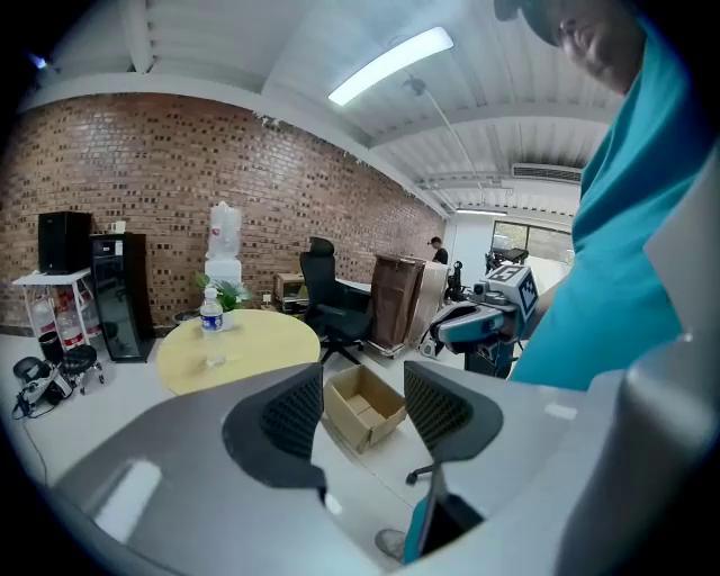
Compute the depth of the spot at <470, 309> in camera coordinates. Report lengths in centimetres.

That's 20.1cm.

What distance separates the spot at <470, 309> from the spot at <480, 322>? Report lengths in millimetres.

Somewhere around 31mm.

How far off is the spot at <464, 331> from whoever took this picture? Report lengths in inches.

6.9in from the camera.

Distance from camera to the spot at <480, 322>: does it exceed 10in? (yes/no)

No

